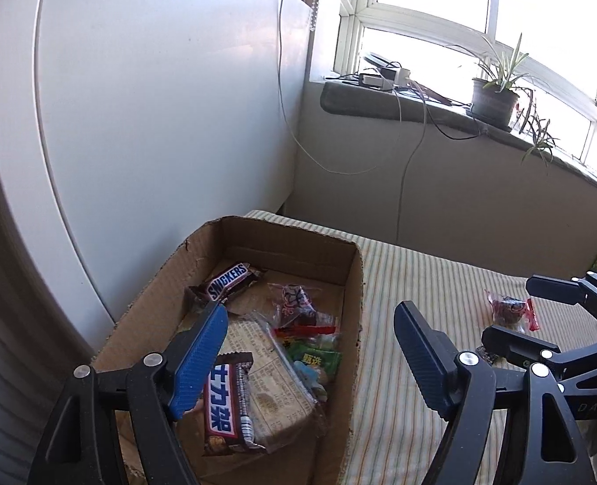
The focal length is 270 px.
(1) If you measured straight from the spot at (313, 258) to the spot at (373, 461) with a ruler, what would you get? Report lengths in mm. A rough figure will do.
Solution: Straight-line distance, the spot at (313, 258) to the spot at (373, 461): 214 mm.
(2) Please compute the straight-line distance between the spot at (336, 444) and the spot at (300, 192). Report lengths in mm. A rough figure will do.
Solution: In the real scene, the spot at (336, 444) and the spot at (300, 192) are separated by 683 mm, point to point.
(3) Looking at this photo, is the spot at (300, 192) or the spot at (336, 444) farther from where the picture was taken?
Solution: Between the spot at (300, 192) and the spot at (336, 444), the object deeper in the scene is the spot at (300, 192).
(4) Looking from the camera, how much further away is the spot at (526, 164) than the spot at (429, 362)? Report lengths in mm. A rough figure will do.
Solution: With the spot at (429, 362) set to zero depth, the spot at (526, 164) sits at 429 mm.
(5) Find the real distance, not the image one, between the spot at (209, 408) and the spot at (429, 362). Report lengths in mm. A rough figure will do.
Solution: Between the spot at (209, 408) and the spot at (429, 362), the distance is 125 mm.
